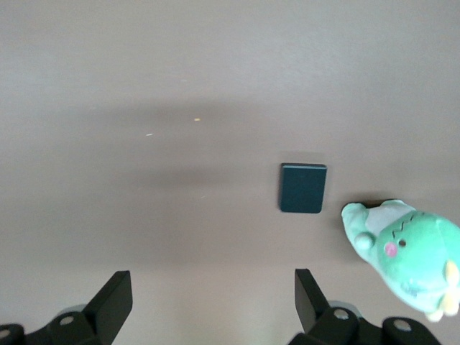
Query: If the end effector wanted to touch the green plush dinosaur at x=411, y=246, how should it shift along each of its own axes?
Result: Right by 219 mm, down by 41 mm, forward by 147 mm.
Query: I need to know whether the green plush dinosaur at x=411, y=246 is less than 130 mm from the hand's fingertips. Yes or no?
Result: No.
